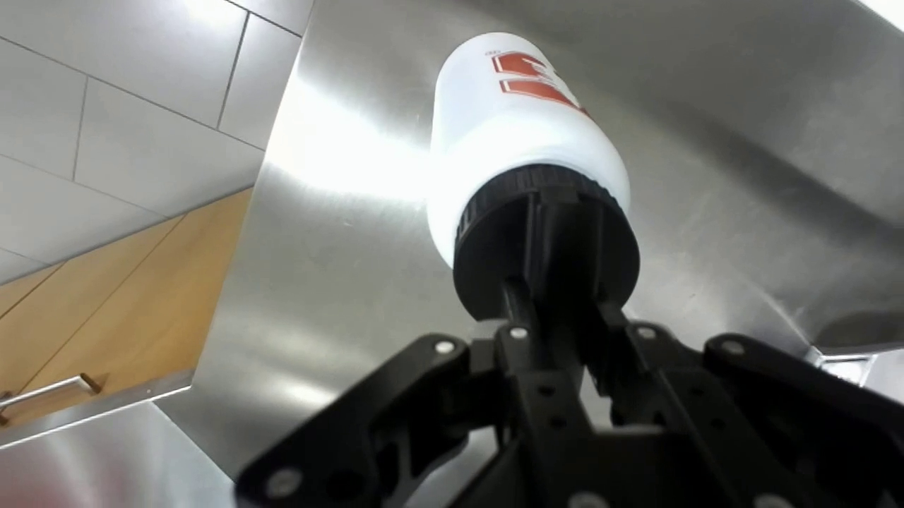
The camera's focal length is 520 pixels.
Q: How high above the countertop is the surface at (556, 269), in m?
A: 0.281
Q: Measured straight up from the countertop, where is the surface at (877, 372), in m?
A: 0.032
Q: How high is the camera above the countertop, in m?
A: 0.408
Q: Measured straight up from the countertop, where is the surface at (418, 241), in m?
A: 0.000
